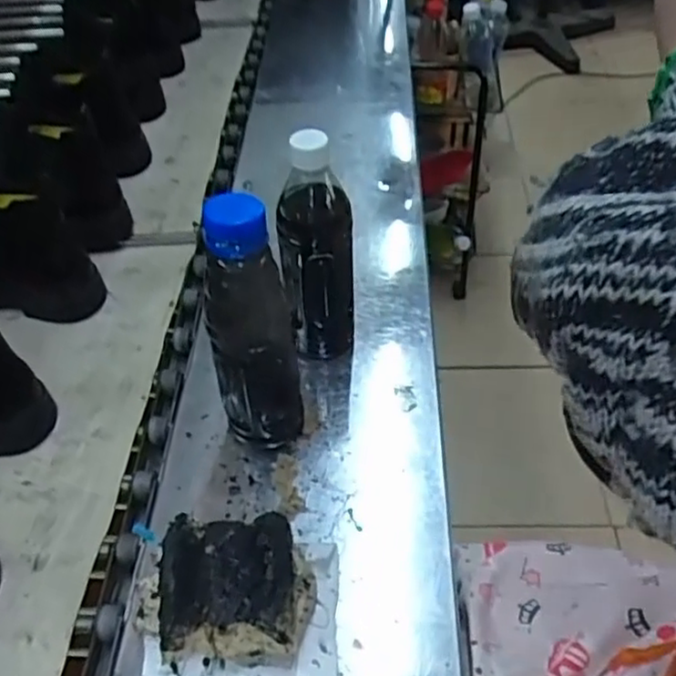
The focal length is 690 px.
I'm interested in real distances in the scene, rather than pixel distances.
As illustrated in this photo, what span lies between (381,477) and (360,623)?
11.6 centimetres

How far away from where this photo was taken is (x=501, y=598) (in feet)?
1.636

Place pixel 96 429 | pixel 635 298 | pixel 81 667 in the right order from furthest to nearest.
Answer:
1. pixel 96 429
2. pixel 81 667
3. pixel 635 298

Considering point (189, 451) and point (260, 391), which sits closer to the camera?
point (260, 391)

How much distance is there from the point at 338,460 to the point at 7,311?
41.9 centimetres

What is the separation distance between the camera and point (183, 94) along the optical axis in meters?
1.092

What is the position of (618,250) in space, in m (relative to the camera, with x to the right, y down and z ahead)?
(0.054, -0.017, 0.132)

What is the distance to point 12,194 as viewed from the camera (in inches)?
25.65

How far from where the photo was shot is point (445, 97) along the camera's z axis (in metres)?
1.396

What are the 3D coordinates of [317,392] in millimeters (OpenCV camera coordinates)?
(-18, 49, 616)

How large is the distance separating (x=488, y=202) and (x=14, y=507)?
1244 mm

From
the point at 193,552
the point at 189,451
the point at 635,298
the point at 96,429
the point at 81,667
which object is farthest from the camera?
the point at 96,429

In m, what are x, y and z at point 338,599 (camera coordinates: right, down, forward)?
(0.000, 0.185, 0.485)

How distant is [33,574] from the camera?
536 millimetres

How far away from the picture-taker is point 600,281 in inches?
5.26

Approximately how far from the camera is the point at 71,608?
1.702ft

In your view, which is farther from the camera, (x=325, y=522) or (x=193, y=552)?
(x=325, y=522)

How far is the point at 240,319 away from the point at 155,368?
0.761 feet

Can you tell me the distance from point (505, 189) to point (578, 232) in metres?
1.421

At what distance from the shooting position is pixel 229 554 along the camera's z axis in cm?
43.7

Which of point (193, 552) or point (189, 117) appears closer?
point (193, 552)

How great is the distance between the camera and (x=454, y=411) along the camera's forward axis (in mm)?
1673

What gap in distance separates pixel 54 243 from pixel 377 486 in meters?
0.403
